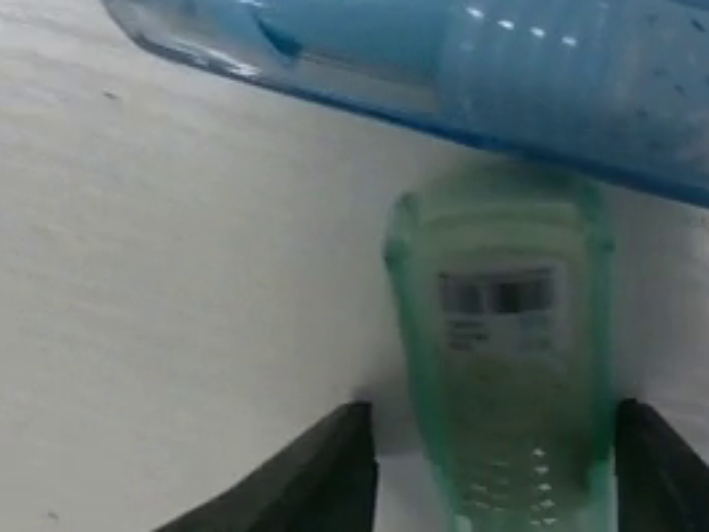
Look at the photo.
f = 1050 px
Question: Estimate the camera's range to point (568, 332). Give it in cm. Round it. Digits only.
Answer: 12

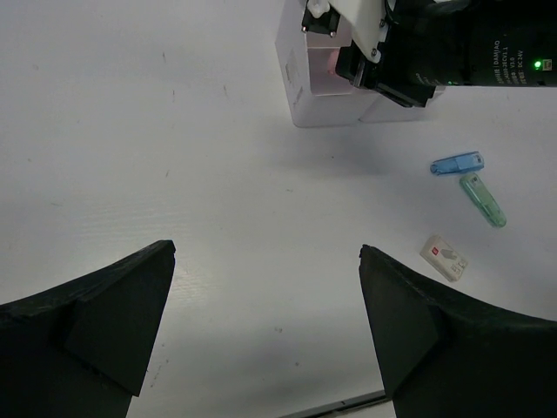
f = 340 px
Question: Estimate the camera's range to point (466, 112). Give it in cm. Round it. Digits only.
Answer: 52

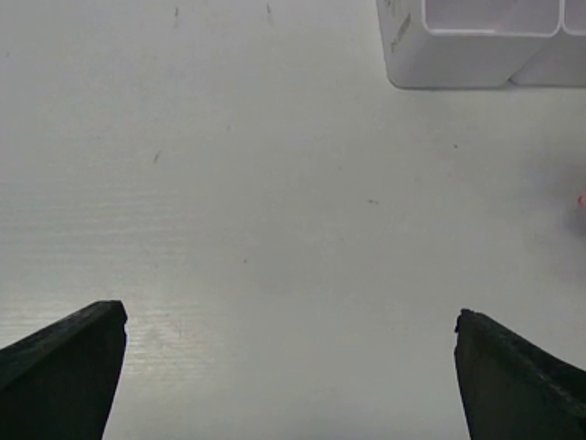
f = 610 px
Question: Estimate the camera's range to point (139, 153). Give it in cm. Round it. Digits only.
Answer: 39

